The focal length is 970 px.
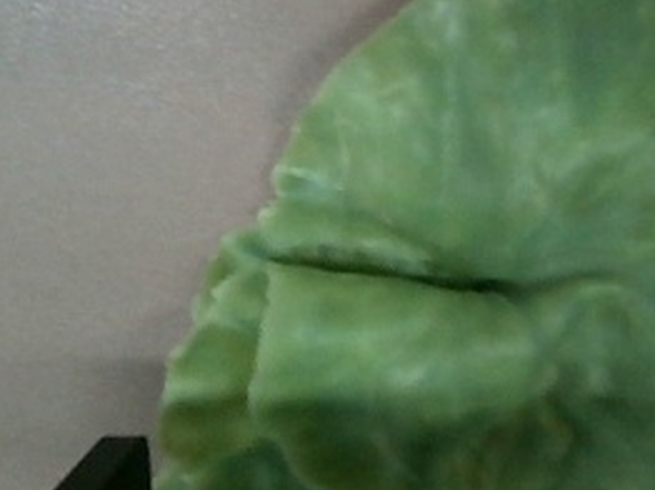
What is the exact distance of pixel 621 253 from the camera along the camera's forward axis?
154mm

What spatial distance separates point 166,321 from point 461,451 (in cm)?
5.5

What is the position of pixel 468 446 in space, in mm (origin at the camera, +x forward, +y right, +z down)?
(161, 23, 32)

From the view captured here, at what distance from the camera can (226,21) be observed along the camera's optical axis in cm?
15.8

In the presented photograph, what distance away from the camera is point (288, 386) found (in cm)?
15.7

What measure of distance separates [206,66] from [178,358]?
0.049 meters

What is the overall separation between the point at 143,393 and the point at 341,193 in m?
0.053

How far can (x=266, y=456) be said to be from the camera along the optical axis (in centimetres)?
17.1

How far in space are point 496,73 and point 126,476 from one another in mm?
81

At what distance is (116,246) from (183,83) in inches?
1.21

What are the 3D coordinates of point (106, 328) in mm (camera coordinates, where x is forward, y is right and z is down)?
(178, -37, 14)

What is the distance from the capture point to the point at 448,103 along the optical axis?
14.9cm

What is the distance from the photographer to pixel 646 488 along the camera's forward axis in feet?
0.547

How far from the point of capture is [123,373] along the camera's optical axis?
0.180 metres

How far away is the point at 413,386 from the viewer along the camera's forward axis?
0.512 ft

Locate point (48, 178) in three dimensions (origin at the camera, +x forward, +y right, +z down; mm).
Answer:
(171, -46, -12)

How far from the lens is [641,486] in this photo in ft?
0.546

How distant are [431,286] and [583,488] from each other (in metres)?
0.046
